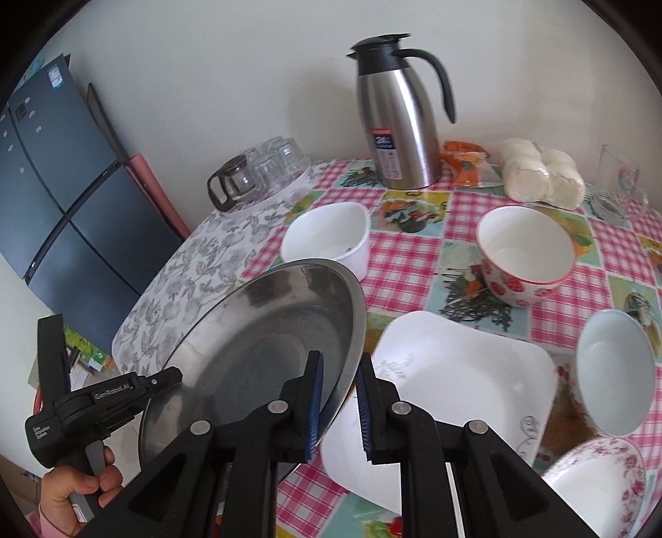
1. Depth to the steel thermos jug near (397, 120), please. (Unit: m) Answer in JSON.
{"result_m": 0.318}
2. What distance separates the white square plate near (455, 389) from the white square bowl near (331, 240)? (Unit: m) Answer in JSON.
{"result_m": 0.256}
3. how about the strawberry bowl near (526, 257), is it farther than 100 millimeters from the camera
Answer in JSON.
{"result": true}
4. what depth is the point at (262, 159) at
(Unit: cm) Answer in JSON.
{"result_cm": 50.0}
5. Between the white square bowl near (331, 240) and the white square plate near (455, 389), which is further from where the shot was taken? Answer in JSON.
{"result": "white square bowl"}
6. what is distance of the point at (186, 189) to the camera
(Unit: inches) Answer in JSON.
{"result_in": 42.1}
